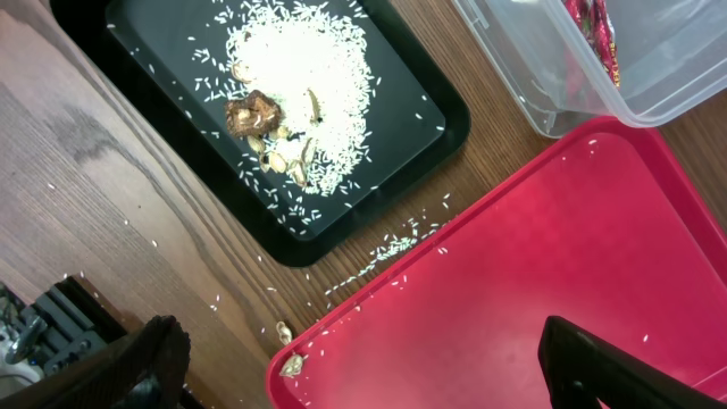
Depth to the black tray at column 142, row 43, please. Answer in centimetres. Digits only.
29.5
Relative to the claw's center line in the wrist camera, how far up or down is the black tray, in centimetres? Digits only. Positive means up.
6.0
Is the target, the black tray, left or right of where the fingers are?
left
